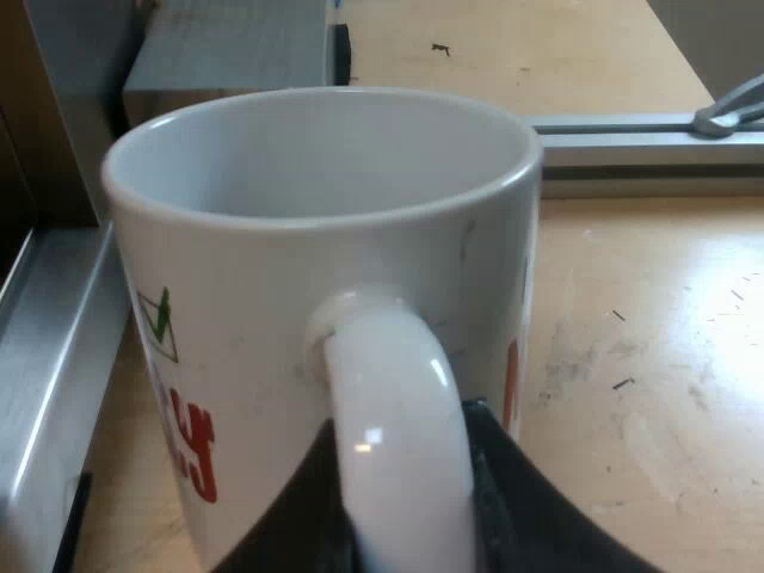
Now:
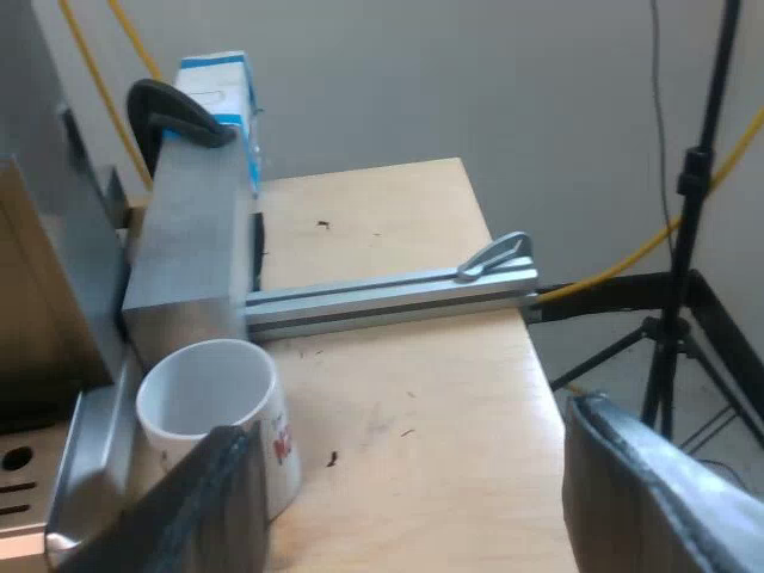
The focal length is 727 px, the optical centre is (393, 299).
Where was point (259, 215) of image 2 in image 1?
[342, 28]
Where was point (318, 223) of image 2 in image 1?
[432, 47]
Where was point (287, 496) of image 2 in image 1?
hidden
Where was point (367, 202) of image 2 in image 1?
[505, 27]
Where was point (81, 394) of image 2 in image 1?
[28, 234]
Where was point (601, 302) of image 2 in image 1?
hidden
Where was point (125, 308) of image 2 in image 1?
[130, 89]
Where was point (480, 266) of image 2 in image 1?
[735, 115]
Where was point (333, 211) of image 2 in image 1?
[455, 35]
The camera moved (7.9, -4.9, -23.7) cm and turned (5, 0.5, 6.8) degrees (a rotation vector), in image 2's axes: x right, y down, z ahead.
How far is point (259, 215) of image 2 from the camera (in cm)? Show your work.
Match in image 1: (342, 28)
Lens distortion: small
With the camera's turn undone = (342, 28) rotated by (-5, -0.5, -6.8) degrees = (310, 106)
Shift in y = 106 − 215 = -109 px
Pixels from centre = 106 − 299 = -193 px
Depth = (focal length × move down − pixels from centre × move ahead) ÷ shift = (727 × (-4.9) − (-193) × (-23.7)) ÷ (-109) = (-3562.3 − 4574.1) ÷ (-109) = -8136.4 ÷ (-109) = 74.6 cm
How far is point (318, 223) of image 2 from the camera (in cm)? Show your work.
Match in image 1: (432, 47)
Lens distortion: small
With the camera's turn undone = (432, 47) rotated by (-5, -0.5, -6.8) degrees = (399, 114)
Shift in y = 114 − 223 = -109 px
Pixels from centre = 114 − 299 = -185 px
Depth = (focal length × move down − pixels from centre × move ahead) ÷ shift = (727 × (-4.9) − (-185) × (-23.7)) ÷ (-109) = (-3562.3 − 4384.5) ÷ (-109) = -7946.8 ÷ (-109) = 72.9 cm
